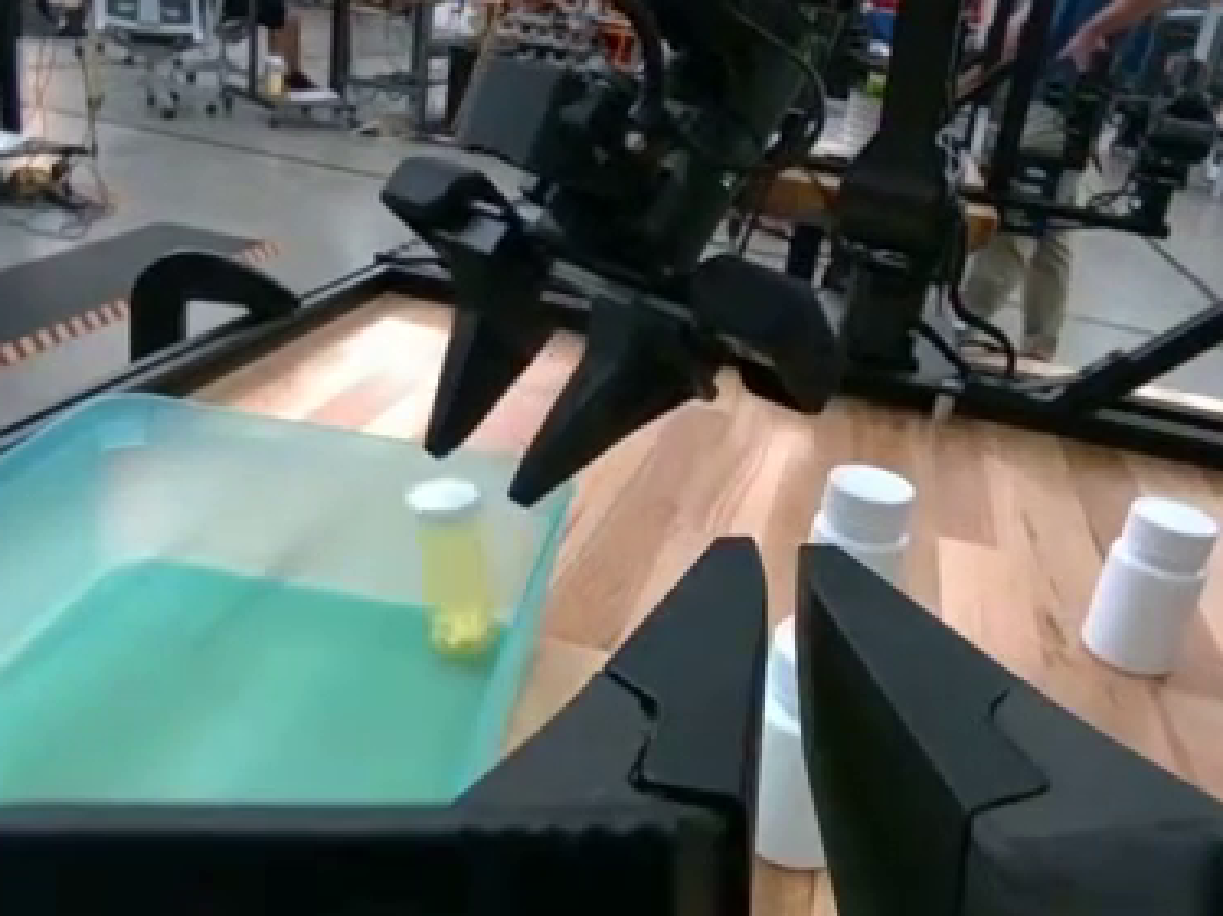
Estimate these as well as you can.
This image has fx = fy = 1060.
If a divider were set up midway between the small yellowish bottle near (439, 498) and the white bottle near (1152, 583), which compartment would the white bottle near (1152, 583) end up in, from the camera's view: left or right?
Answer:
right
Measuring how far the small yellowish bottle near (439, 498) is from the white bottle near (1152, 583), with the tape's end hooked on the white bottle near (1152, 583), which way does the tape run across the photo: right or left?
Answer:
left
